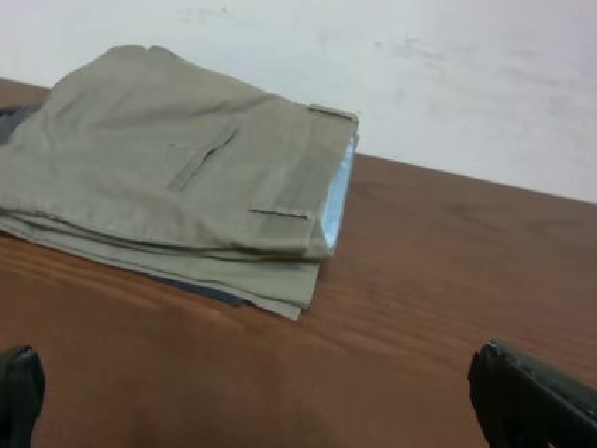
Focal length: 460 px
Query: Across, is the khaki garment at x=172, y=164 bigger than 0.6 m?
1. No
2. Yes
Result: 1. No
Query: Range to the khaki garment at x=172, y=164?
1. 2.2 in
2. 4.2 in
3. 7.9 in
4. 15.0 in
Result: 4. 15.0 in
